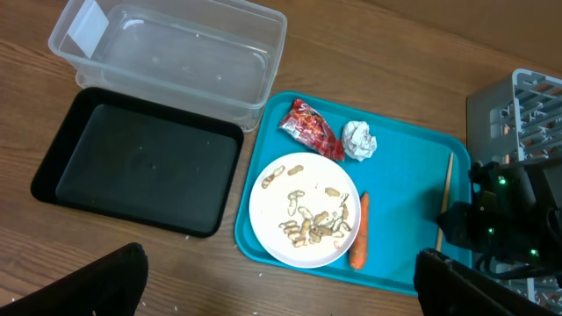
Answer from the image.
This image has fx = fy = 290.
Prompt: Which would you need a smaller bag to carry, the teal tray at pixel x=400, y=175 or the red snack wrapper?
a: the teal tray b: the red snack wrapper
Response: b

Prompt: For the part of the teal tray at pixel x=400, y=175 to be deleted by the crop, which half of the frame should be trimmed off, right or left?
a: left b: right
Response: b

